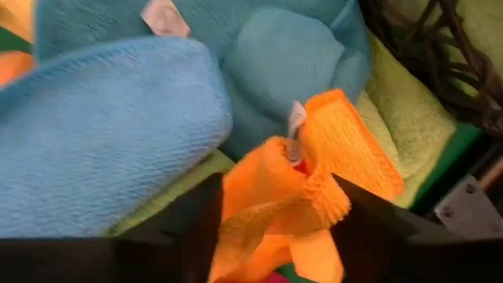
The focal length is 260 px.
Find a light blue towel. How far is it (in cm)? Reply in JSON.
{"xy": [115, 115], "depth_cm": 10.0}
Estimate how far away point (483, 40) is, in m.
0.127
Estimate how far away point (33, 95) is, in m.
0.096
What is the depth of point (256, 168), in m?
0.098
